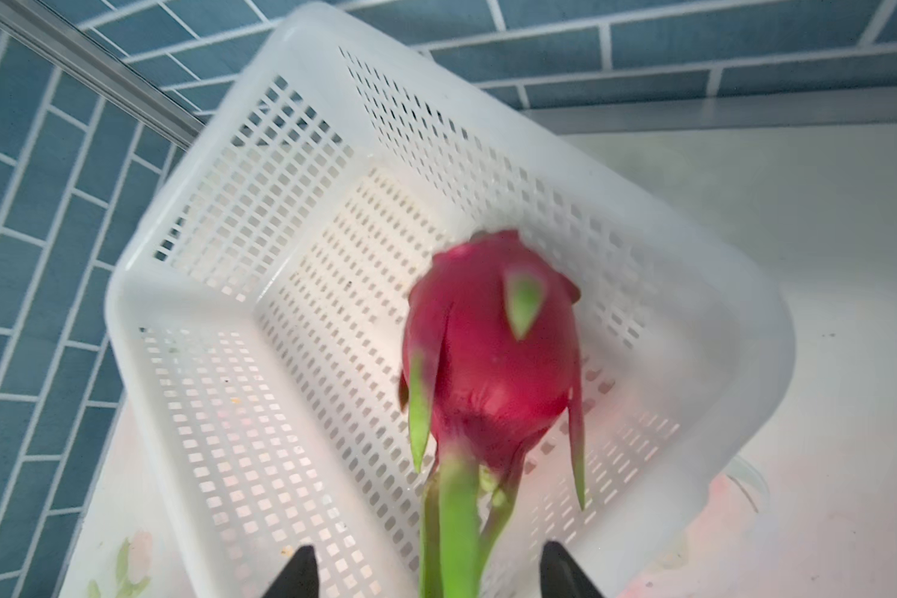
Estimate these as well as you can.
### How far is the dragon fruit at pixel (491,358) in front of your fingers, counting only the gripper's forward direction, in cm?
8.8 centimeters.

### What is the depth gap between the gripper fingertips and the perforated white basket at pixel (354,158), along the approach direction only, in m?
0.327 meters.

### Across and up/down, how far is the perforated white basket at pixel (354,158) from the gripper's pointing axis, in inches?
2.4 inches left / 2.1 inches up.

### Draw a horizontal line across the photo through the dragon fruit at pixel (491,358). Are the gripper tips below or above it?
Below.

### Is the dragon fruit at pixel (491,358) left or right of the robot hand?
Right.

